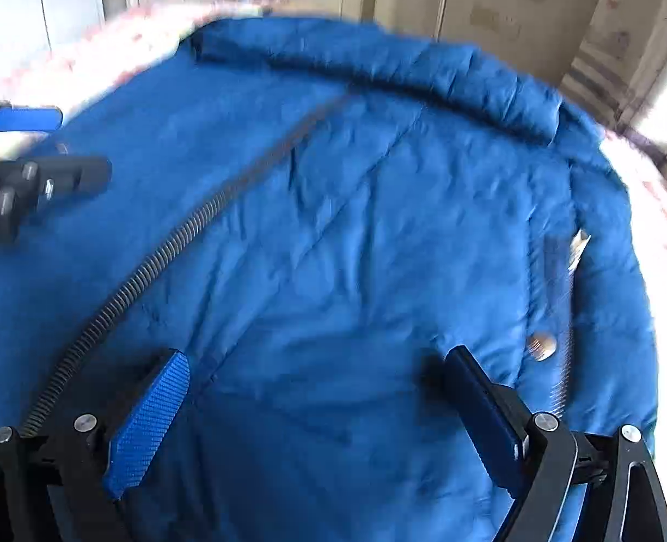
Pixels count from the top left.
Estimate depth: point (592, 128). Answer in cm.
24.6 cm
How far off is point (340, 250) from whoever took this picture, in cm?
13.7 cm
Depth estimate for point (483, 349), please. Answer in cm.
11.9 cm
